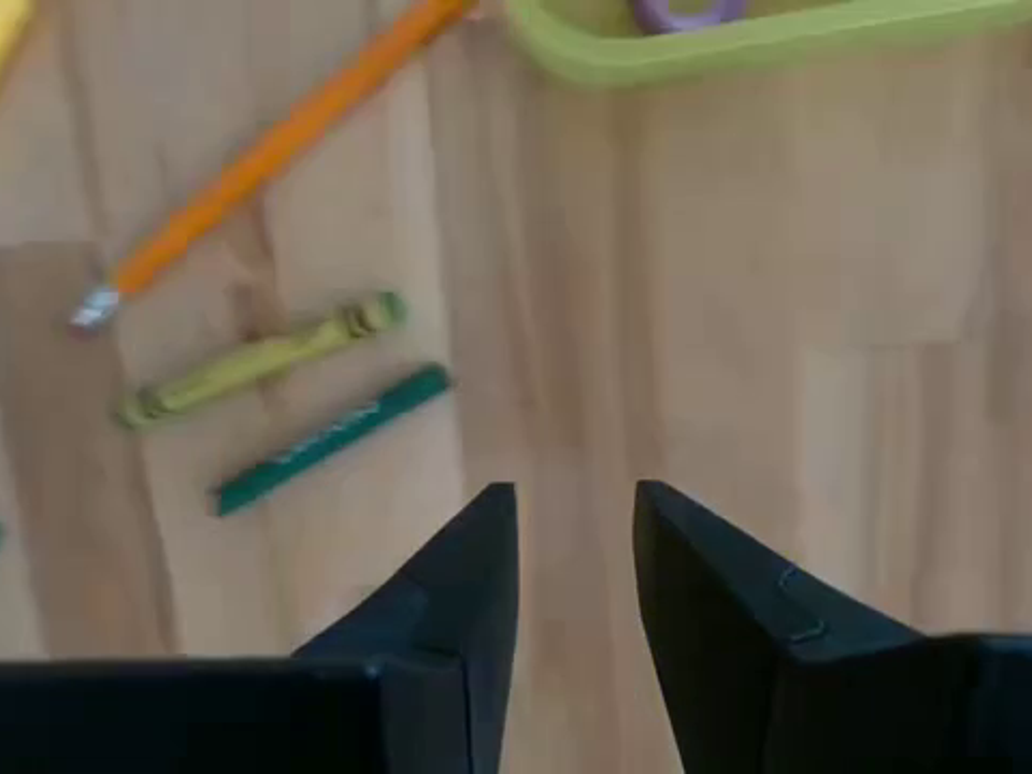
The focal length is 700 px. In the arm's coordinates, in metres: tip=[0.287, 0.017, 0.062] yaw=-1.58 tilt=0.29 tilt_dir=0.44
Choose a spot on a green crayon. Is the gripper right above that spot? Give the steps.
Green crayon: pixel (422, 385)
Where the gripper would land: (586, 432)
Offset right in the image ≈ -0.042 m
Offset up in the image ≈ 0.012 m
Image right, in the arm's axes = (cos(yaw), sin(yaw)) = (cos(-1.58), sin(-1.58)) = (-0.009, -1.000)
Image up, in the arm's axes = (-sin(yaw), cos(yaw)) = (1.000, -0.009)
Move = offset right × image right + offset up × image up = -0.042 × (-0.009, -1.000) + 0.012 × (1.000, -0.009) = (0.012, 0.042) m
Goal = tip + move = (0.287, 0.017) + (0.012, 0.042) = (0.299, 0.059) m
Length of the move = √(0.012² + 0.042²) = 0.044 m
Lined up (within 0.02 m)? 0.044 ≥ 0.02, so no
